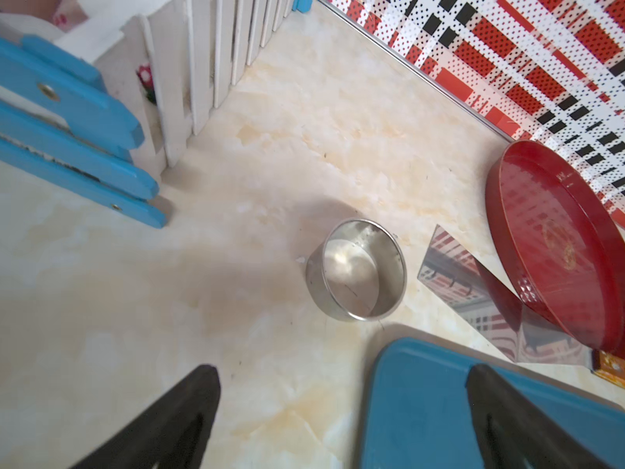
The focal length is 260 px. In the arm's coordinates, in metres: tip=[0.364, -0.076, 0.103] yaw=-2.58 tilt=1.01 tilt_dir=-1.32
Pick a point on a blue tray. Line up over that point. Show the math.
Blue tray: pixel (418, 432)
Where the gripper would land: (276, 377)
Offset right in the picture ≈ 0.108 m
Offset up in the picture ≈ -0.034 m
Picture right, in the arm's axes = (cos(yaw), sin(yaw)) = (cos(-2.58), sin(-2.58)) = (-0.846, -0.533)
Picture up, in the arm's axes = (-sin(yaw), cos(yaw)) = (0.533, -0.846)
Move = offset right × picture right + offset up × picture up = 0.108 × (-0.846, -0.533) + (-0.034) × (0.533, -0.846) = (-0.109, -0.029) m
Target = tip + move = (0.364, -0.076) + (-0.109, -0.029) = (0.255, -0.105) m
Distance to move = √((-0.109)² + (-0.029)²) = 0.113 m
Already lined up (within 0.02 m)? 0.113 ≥ 0.02, so no
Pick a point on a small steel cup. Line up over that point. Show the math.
Small steel cup: pixel (355, 272)
Where the gripper would land: (276, 377)
Offset right in the picture ≈ 0.058 m
Offset up in the picture ≈ 0.075 m
Picture right, in the arm's axes = (cos(yaw), sin(yaw)) = (cos(-2.58), sin(-2.58)) = (-0.846, -0.533)
Picture up, in the arm's axes = (-sin(yaw), cos(yaw)) = (0.533, -0.846)
Move = offset right × picture right + offset up × picture up = 0.058 × (-0.846, -0.533) + 0.075 × (0.533, -0.846) = (-0.009, -0.094) m
Target = tip + move = (0.364, -0.076) + (-0.009, -0.094) = (0.355, -0.170) m
Distance to move = √((-0.009)² + (-0.094)²) = 0.094 m
Already lined up (within 0.02 m)? 0.094 ≥ 0.02, so no
